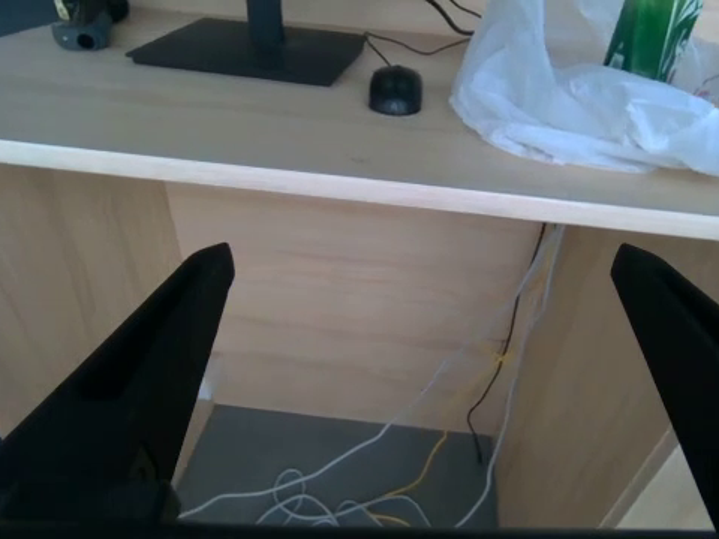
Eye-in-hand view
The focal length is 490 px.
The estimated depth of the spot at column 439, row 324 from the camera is 99.6 centimeters.
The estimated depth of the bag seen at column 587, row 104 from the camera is 34.4 centimeters.
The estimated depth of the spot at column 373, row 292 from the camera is 97.6 centimeters.
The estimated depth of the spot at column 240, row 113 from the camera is 43.3 centimeters.
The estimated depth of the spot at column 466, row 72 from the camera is 44.0 centimeters.
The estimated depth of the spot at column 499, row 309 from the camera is 94.3 centimeters.
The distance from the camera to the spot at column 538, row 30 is 39.8 centimeters.
